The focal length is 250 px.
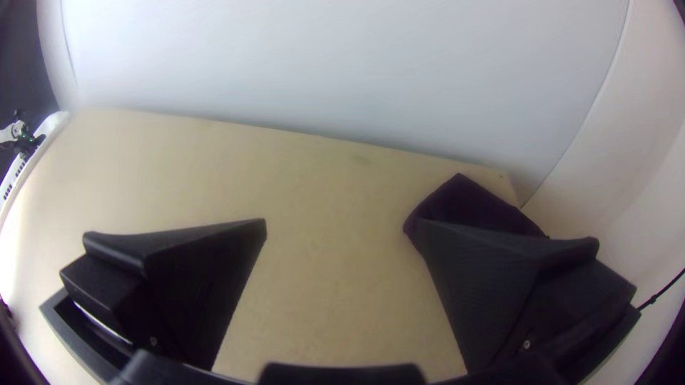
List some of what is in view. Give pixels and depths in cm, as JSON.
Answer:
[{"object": "dark cloth", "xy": [474, 202], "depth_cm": 31.7}]

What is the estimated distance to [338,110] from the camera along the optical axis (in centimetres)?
52.7

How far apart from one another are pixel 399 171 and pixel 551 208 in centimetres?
59.6

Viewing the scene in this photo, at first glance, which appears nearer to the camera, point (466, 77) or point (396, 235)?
point (396, 235)

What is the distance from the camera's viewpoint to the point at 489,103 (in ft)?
1.51

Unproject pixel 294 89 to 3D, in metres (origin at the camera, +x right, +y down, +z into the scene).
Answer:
(-0.104, -0.158, 0.502)

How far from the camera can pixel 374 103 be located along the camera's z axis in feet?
1.65

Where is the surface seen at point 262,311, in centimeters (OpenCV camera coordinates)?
(-8.6, 16.0, 21.9)

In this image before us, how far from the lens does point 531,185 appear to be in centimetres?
61.2

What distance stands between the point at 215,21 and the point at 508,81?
63.4 centimetres

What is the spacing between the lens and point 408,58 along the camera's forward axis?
426 millimetres

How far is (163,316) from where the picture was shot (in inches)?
1.55

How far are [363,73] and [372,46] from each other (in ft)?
0.19

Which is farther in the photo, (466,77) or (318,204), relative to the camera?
(466,77)

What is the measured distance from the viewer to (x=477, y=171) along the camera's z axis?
421 mm

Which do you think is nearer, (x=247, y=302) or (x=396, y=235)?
(x=247, y=302)

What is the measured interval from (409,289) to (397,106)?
1.206ft

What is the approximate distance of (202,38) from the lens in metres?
0.43
